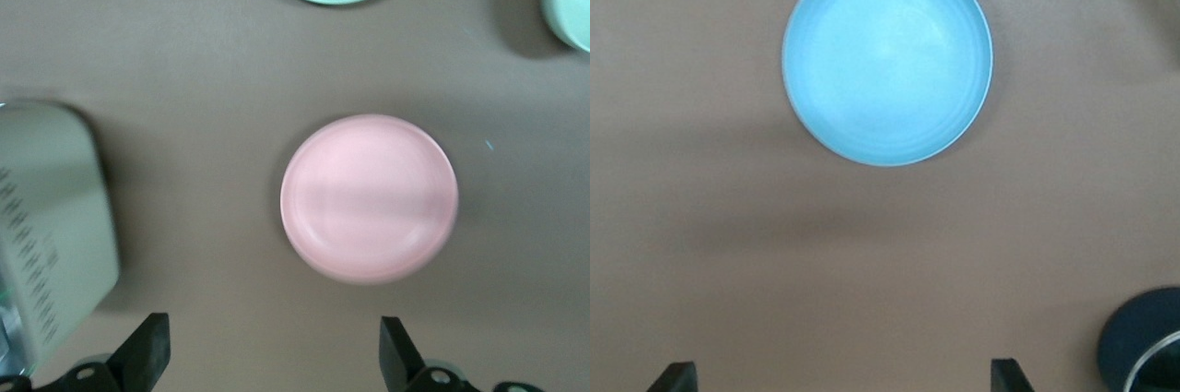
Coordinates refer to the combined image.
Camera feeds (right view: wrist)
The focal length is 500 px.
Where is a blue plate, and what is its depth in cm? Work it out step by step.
Pixel: (886, 56)
Edge pixels: (782, 59), (992, 59)
Span in pixels = 992 - 782 = 210 px
Real span: about 20.3 cm
Distance = focal length * real span / span in pixels = 500 * 20.3 / 210 = 48.3 cm
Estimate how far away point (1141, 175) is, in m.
0.502
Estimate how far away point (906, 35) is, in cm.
48.1
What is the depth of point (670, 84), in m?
0.509
